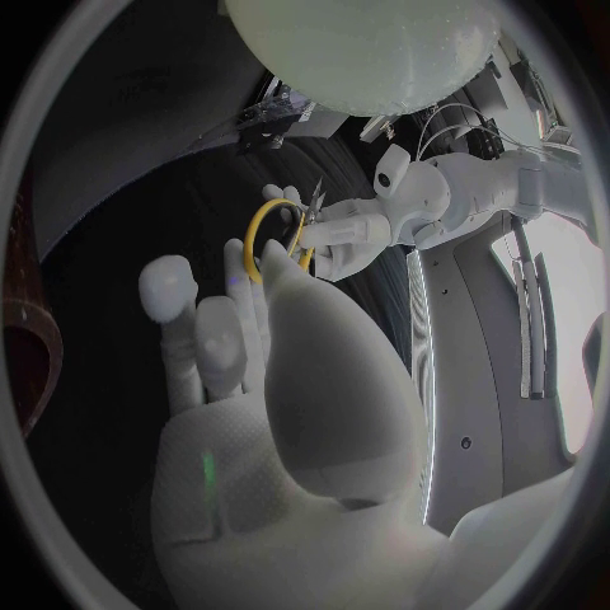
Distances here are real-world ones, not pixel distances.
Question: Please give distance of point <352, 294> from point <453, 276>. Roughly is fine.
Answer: 1.6 m

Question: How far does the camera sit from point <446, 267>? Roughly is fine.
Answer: 1.7 m

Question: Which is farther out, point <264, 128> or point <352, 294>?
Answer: point <352, 294>

